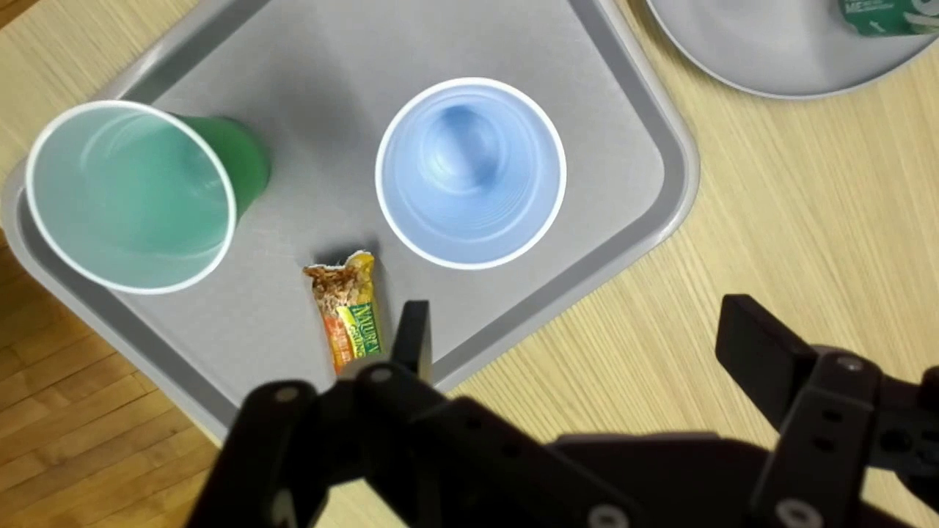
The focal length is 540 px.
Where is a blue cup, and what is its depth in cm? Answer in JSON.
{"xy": [470, 173], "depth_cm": 37.7}
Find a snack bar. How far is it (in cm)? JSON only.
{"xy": [349, 314], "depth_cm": 37.6}
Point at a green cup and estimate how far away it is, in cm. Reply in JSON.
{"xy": [139, 196], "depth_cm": 31.3}
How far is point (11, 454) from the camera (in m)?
1.25
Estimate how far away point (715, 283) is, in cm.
42.4
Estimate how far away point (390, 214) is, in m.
0.26
